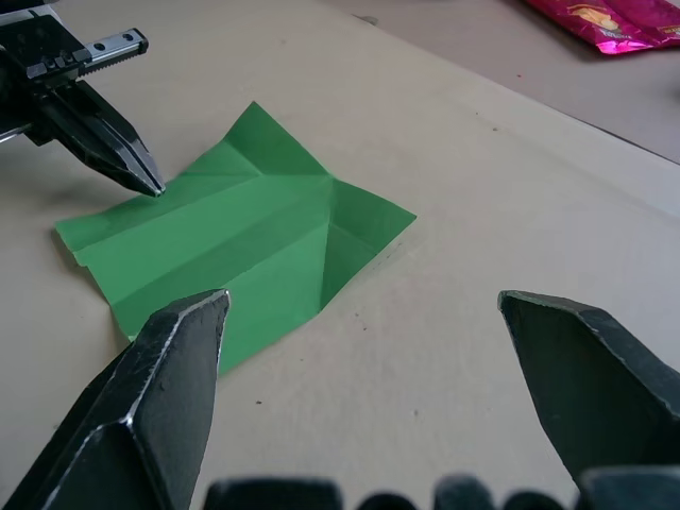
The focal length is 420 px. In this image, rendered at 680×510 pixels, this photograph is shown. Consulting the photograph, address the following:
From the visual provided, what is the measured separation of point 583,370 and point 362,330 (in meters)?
0.117

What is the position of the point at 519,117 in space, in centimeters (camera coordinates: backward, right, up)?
(-29.6, 12.8, 9.6)

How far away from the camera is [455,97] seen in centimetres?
31.2

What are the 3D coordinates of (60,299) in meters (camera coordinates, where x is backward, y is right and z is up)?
(-0.194, -0.132, -0.023)

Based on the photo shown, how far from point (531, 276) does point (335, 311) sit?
9.7 centimetres

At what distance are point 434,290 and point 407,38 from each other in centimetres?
27.9

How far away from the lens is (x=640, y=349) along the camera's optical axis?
0.219ft

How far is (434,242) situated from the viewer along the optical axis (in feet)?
0.708

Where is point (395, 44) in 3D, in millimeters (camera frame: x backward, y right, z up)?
(-370, 50, 185)

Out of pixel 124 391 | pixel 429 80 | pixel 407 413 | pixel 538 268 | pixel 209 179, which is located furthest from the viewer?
pixel 429 80

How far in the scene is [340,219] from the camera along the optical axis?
23.0cm

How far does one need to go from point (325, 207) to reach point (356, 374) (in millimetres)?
101

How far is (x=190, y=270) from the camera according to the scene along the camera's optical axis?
21.0cm

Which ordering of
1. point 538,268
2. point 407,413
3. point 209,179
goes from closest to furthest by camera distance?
point 407,413 → point 538,268 → point 209,179

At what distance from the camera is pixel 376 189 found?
0.790 ft

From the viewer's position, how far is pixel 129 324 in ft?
0.615

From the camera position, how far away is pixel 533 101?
310mm

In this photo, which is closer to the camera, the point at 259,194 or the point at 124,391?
the point at 124,391

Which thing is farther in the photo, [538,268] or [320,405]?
[538,268]

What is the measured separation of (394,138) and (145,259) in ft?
0.556

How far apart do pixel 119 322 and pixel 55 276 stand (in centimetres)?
4.6

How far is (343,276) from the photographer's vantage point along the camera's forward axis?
205 mm

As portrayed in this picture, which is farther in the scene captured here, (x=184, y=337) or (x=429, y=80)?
(x=429, y=80)
